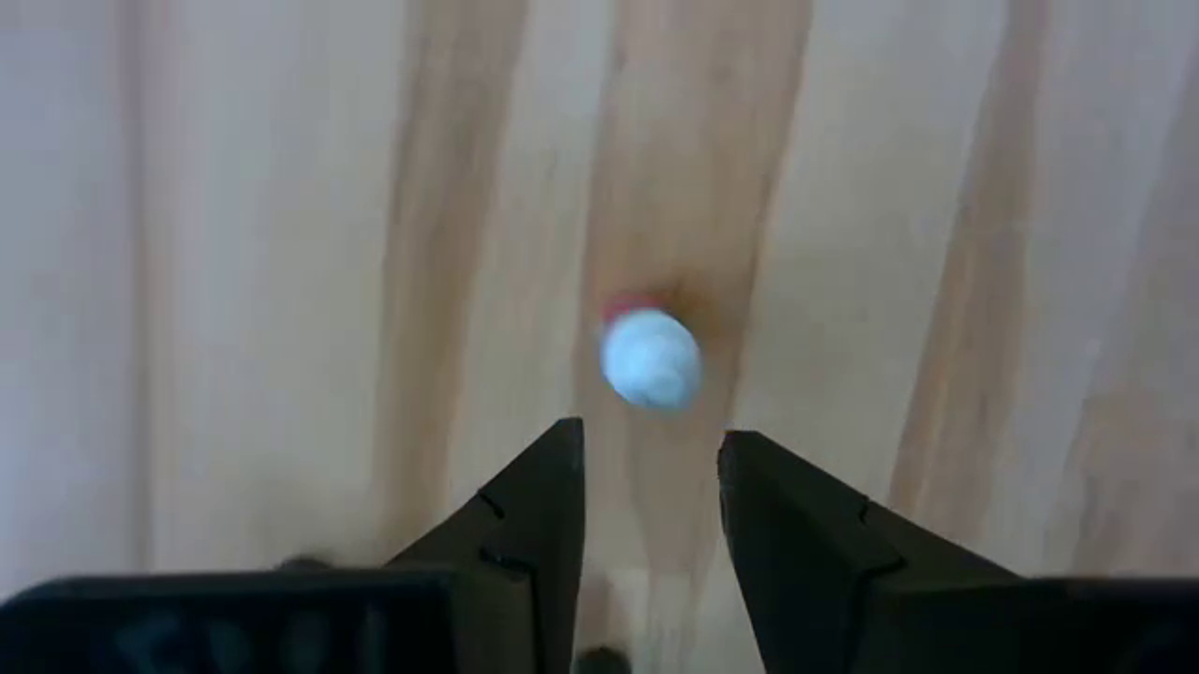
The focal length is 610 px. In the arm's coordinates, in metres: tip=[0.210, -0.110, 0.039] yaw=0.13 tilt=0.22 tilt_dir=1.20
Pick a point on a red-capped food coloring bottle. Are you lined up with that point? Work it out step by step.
Red-capped food coloring bottle: at (651, 347)
Where the gripper would land: (629, 395)
Error right in the picture ~ 0.000 m
Error up in the picture ~ 0.016 m
Picture right, in the arm's axes = (cos(yaw), sin(yaw)) = (cos(0.13), sin(0.13)) = (0.992, 0.130)
Picture up, in the arm's axes = (-sin(yaw), cos(yaw)) = (-0.130, 0.992)
Move = error right * picture right + error up * picture up = 0.000 * (0.992, 0.130) + 0.016 * (-0.130, 0.992) = (-0.002, 0.016) m
New position = tip + move = (0.210, -0.110) + (-0.002, 0.016) = (0.208, -0.094) m
Length of the move = sqrt((-0.002)**2 + 0.016**2) = 0.016 m
Lined up (within 0.02 m)? 0.016 < 0.02, so yes
